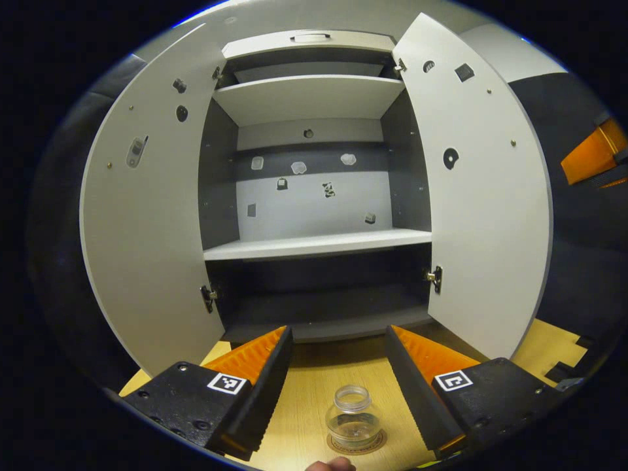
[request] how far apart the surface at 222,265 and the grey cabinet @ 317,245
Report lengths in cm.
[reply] I'd say 24.7 cm.
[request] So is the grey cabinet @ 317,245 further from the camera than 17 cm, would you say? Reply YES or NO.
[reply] YES
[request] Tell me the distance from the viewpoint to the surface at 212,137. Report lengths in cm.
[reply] I'd estimate 43.3 cm.
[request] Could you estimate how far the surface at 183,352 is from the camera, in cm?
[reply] It's about 22.5 cm away.
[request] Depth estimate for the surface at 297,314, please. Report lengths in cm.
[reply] Its depth is about 45.3 cm.
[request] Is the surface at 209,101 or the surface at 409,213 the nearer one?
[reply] The surface at 209,101.
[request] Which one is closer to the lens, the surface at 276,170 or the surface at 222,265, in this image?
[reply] The surface at 222,265 is closer to the camera.
